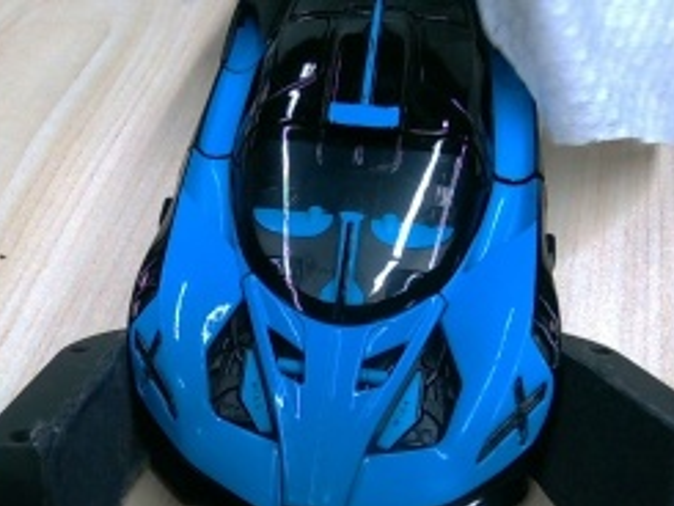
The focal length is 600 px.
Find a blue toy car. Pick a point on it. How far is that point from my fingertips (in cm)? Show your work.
Where the fingertips would meet: at (328, 370), depth ~ 11.4 cm
Blue toy car: at (345, 336), depth ~ 8.4 cm
Forward = object depth - fingertip depth = 8.4 - 11.4 = -3.0 cm
Right of the fingertips ~ 0.0 cm
Down from the fingertips ~ -0.7 cm
Straight-line distance = sqrt(forward**2 + right**2 + down**2) = sqrt((-3.0)**2 + 0.0**2 + (-0.7)**2) = 3.1 cm
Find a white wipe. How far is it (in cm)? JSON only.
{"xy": [614, 61], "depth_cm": 10.6}
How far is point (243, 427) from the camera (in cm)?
8.2
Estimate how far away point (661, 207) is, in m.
0.127
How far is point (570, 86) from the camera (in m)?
0.095
